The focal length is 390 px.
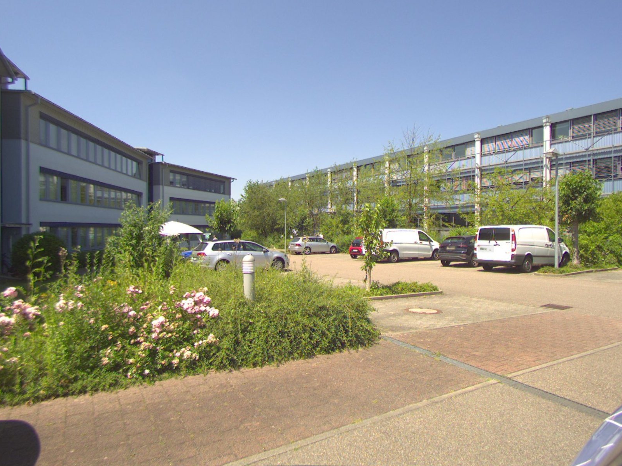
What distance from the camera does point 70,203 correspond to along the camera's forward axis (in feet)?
86.4

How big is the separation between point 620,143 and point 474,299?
24.2 meters

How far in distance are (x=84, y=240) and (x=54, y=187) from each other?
5217 millimetres

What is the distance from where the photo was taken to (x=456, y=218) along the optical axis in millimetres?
37681

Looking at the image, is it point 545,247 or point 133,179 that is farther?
point 133,179

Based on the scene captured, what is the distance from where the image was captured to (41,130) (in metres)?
23.6

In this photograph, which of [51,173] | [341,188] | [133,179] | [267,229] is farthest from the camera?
[267,229]

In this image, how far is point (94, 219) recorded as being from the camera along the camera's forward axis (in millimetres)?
29698

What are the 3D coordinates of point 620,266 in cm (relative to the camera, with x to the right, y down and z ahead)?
(1294, 135, 1625)

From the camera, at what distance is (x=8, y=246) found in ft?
69.9

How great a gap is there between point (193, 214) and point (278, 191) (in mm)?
13178

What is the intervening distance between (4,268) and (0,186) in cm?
531

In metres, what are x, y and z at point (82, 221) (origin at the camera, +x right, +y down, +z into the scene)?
(-16.65, -0.85, 27.98)

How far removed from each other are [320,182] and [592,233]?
3033 centimetres

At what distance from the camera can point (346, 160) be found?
43.2 meters

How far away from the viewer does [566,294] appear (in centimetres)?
999

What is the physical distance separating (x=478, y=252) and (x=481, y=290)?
5.61 m

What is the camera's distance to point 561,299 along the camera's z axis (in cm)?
932

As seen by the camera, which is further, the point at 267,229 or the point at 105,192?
the point at 267,229

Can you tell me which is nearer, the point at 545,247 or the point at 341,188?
the point at 545,247

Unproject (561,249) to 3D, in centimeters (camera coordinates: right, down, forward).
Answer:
(1085, 68, 1679)

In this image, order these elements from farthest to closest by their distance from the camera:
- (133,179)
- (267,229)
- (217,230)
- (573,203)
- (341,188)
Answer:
(267,229) → (341,188) → (133,179) → (217,230) → (573,203)

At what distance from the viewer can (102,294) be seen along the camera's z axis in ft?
16.3
